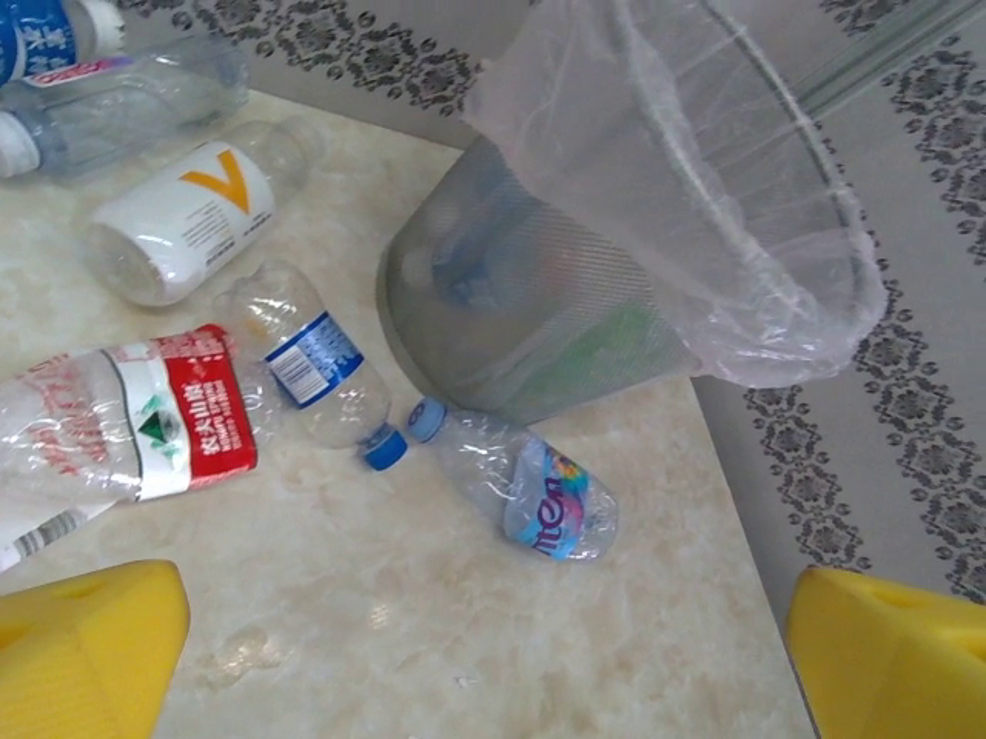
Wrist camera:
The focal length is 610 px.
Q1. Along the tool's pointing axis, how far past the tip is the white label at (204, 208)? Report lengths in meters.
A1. 0.295 meters

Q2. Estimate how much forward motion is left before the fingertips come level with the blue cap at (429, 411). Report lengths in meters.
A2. 0.314 meters

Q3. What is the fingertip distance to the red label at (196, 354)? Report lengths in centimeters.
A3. 29.0 centimeters

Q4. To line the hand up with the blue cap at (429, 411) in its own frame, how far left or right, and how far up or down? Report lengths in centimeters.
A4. left: 4.2 centimeters; down: 14.5 centimeters

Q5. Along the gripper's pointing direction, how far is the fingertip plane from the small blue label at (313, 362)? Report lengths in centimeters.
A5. 27.7 centimeters

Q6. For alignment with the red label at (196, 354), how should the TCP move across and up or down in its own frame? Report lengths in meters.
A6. left: 0.160 meters; down: 0.064 meters

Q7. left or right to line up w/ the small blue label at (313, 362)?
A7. left

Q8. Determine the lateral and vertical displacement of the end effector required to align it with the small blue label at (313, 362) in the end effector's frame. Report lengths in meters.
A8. left: 0.110 meters; down: 0.089 meters

